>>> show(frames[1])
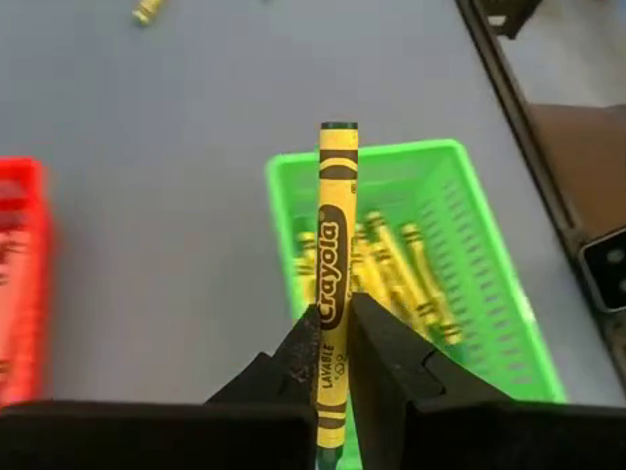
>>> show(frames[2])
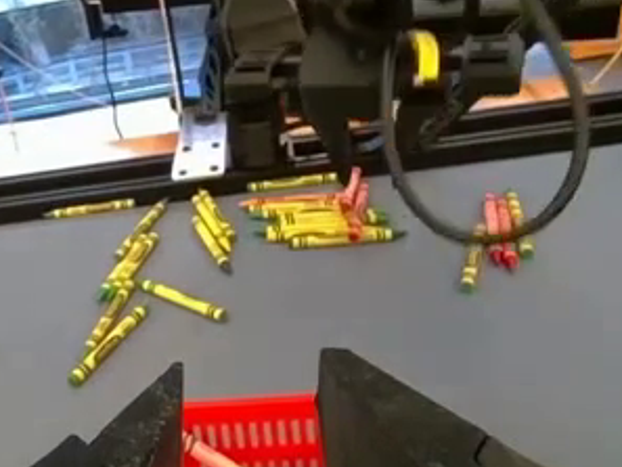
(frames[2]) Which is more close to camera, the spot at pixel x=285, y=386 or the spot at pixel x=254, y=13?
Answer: spot at pixel x=285, y=386
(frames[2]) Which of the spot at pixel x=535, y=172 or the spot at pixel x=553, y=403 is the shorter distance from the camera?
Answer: spot at pixel x=553, y=403
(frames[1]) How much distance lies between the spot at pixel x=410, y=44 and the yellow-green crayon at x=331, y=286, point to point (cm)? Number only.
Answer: 32.7
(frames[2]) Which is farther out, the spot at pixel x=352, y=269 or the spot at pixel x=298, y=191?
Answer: spot at pixel x=298, y=191
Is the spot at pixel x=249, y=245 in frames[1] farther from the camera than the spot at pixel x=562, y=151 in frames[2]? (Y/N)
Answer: N
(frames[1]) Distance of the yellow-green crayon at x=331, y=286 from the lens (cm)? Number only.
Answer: 9.8
